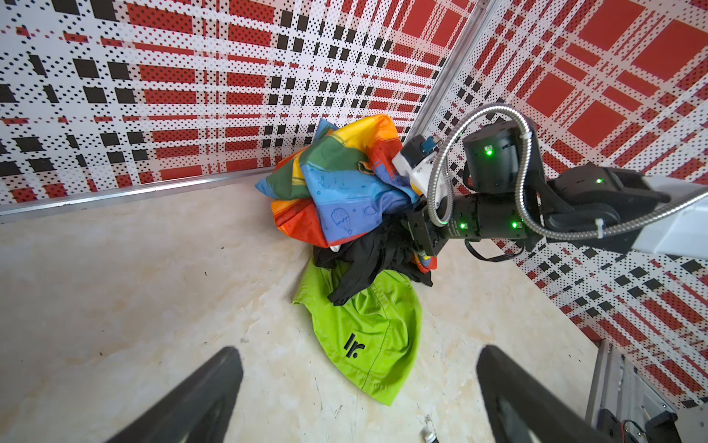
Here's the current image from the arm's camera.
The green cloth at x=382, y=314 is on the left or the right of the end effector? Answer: Confirmed: right.
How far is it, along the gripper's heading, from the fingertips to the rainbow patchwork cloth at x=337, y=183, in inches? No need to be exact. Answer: 10 inches forward.
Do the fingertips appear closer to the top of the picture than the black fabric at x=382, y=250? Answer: No.
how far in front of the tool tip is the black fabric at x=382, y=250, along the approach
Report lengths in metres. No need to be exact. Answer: About 0.25 metres, forward only.
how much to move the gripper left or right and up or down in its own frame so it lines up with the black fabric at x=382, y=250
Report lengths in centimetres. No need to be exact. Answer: Shift 4 centimetres right and 11 centimetres down.
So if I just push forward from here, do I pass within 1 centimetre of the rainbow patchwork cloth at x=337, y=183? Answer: No.
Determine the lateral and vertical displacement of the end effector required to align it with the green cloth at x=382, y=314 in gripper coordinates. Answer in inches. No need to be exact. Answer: Move 2 inches right and 9 inches down.
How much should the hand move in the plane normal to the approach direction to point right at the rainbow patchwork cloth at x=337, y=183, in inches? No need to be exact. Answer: Shift 1 inch left and 1 inch down.
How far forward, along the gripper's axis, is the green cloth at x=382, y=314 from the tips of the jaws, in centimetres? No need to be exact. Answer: Roughly 24 centimetres.
